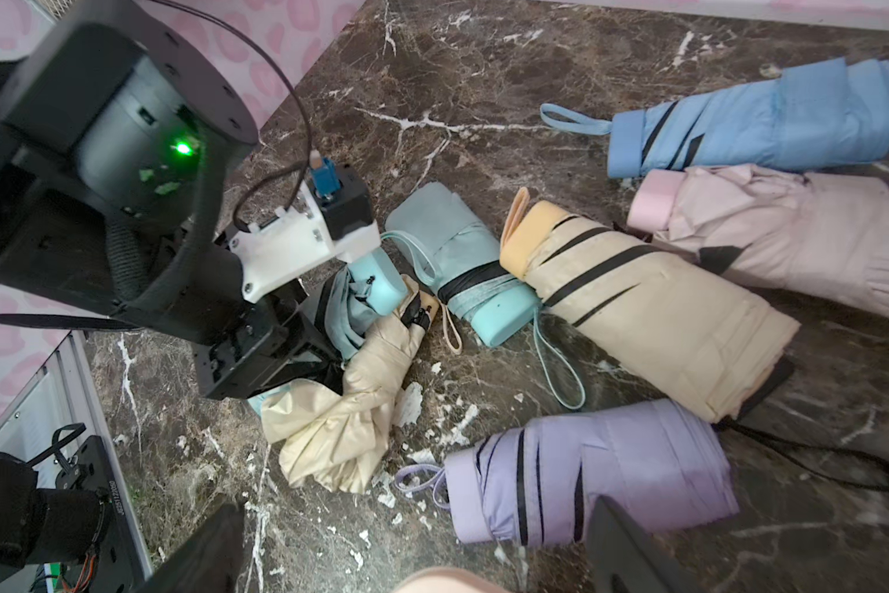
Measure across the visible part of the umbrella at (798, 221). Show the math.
True size ≈ 6.6 cm
Edge pixels: (790, 289), (805, 174)
Size in the image = √((805 - 790)² + (289 - 174)²) = 116 px
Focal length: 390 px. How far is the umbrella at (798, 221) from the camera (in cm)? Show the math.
Depth = focal length · true size / size in the image = 390 · 6.6 / 116 = 22.2 cm
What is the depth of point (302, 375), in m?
0.275
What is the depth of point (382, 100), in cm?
51.1
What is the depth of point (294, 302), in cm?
25.1
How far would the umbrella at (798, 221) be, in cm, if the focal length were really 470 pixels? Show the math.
Depth = focal length · true size / size in the image = 470 · 6.6 / 116 = 26.7 cm
